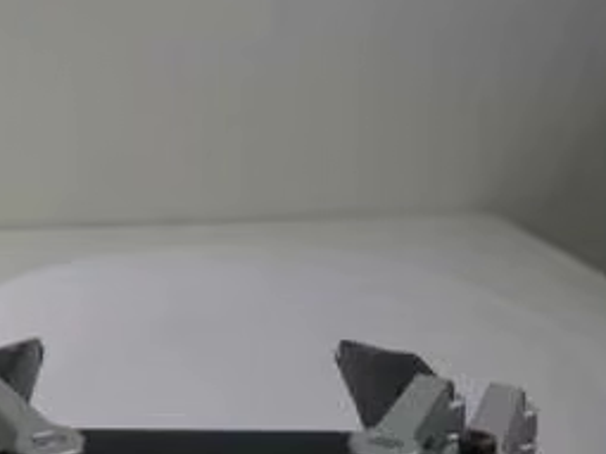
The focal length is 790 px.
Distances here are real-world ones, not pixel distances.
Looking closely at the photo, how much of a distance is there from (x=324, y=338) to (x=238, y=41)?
1.055 ft

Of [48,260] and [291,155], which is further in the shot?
[291,155]

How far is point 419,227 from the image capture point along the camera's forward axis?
28.95 inches

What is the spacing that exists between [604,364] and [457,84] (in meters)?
0.336

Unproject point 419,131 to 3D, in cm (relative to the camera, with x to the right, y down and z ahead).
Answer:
(10.2, -8.8, 74.4)

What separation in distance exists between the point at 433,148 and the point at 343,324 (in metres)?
0.334

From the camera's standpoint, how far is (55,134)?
653 mm

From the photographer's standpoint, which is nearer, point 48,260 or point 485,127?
point 48,260

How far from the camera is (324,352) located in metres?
0.435

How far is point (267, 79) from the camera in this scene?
689 millimetres

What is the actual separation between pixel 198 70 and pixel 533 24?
0.306 metres

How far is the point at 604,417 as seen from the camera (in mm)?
358

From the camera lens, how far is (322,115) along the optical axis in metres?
0.713

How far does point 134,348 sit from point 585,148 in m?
0.536

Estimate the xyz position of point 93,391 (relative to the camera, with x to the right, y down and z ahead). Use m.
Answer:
(-0.101, 0.079, 0.372)

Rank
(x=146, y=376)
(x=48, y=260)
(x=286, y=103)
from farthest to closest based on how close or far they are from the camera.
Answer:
(x=286, y=103) → (x=48, y=260) → (x=146, y=376)

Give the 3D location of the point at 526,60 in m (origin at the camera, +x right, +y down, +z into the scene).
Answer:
(0.198, -0.152, 0.751)

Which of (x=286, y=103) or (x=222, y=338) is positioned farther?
(x=286, y=103)

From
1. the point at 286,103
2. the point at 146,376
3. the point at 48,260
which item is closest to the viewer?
the point at 146,376

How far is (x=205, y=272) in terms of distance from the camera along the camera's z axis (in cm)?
48.7

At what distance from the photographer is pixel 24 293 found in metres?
0.420

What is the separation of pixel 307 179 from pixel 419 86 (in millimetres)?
130

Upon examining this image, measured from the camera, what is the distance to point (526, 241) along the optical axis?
0.701 meters
